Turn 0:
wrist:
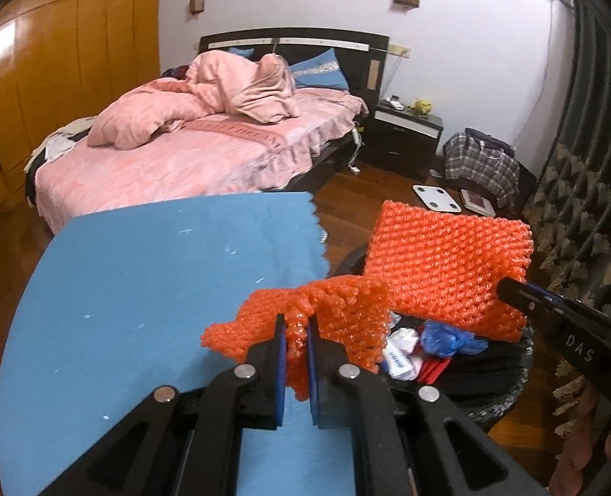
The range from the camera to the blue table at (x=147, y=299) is three hundred five millimetres.
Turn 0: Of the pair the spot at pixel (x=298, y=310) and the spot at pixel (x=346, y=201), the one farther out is the spot at pixel (x=346, y=201).
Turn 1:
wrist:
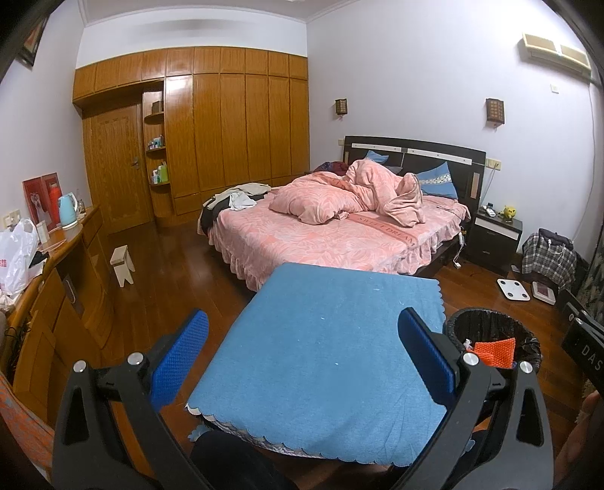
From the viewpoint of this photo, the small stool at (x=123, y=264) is one thousand five hundred twelve millimetres away.
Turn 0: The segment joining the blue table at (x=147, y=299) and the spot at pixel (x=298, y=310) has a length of two hundred ninety-two millimetres.
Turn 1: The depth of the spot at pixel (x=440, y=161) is two thousand thirty-nine millimetres.
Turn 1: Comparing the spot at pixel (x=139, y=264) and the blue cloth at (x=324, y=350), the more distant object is the spot at pixel (x=139, y=264).
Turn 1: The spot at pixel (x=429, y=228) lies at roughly one thousand three hundred eighty-six millimetres from the camera.
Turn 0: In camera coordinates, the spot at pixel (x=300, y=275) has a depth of three hundred sixty-four millimetres.
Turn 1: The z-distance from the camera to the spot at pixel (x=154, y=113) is two thousand one hundred seventy-four millimetres.
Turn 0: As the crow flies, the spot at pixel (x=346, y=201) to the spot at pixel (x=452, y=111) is one thousand two hundred thirty-nine millimetres.
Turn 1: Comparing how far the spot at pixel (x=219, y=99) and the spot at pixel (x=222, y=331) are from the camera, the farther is the spot at pixel (x=219, y=99).
